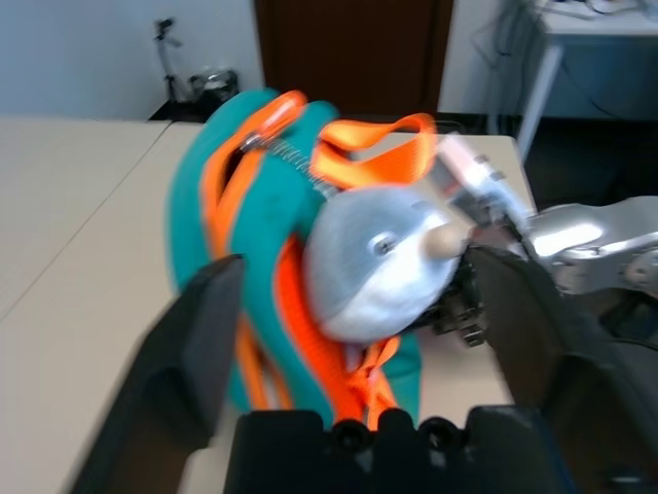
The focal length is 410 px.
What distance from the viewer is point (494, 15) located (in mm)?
1828

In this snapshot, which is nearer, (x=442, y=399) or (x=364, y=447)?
(x=364, y=447)

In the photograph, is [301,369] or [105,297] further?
[105,297]

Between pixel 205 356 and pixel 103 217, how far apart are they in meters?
0.519

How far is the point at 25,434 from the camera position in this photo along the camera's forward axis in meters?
0.335

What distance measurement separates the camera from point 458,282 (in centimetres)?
25.8

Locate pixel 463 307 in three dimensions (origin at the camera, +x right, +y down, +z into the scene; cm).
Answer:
(8.3, 3.8, 25.6)

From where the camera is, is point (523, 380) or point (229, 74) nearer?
point (523, 380)

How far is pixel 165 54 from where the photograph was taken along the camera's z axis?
2211mm

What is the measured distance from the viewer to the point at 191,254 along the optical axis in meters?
0.203

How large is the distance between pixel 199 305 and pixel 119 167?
1.985 ft

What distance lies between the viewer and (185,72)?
89.39 inches

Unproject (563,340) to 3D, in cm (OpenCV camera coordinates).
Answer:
(4.4, 1.7, 7.6)

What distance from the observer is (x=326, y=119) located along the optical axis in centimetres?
24.1

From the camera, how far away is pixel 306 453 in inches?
2.49

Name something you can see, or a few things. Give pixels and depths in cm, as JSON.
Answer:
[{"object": "backpack", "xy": [221, 197], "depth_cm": 19.8}]

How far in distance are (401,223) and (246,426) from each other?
12.1 cm

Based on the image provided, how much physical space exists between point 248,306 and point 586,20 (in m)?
1.584
